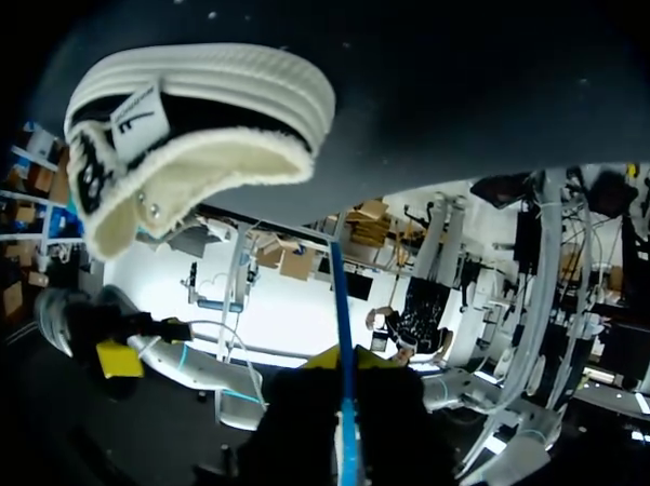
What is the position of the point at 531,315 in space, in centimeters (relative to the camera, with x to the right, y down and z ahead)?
(70.3, 23.8, 50.3)

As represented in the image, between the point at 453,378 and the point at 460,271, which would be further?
the point at 460,271

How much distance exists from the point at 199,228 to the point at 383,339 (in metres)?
2.92

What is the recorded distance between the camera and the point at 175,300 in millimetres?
2883

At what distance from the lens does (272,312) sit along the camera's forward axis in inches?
124.57

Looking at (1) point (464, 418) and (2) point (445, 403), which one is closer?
(2) point (445, 403)

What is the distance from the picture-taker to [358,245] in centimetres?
350.5

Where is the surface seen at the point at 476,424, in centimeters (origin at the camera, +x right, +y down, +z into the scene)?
(241.0, 294.2, 214.0)

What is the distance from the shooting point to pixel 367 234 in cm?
309.4

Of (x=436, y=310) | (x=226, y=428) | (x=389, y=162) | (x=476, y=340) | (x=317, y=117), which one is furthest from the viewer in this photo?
(x=476, y=340)

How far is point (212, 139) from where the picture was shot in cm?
8.2

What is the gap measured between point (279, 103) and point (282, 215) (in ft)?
1.69

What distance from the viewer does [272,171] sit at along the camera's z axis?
0.419ft

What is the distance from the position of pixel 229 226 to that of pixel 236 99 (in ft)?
4.97

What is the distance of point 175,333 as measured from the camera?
19.2 cm

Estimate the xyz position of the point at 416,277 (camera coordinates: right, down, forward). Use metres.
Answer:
(0.719, 0.263, 1.662)

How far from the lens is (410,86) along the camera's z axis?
0.276 ft

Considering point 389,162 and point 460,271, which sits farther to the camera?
point 460,271

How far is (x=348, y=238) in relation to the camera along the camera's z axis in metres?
3.37

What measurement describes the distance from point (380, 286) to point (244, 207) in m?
3.04

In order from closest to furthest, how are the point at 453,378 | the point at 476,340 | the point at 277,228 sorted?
the point at 453,378 → the point at 277,228 → the point at 476,340

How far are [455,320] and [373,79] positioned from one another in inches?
178.27

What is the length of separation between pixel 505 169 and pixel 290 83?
13.9 centimetres
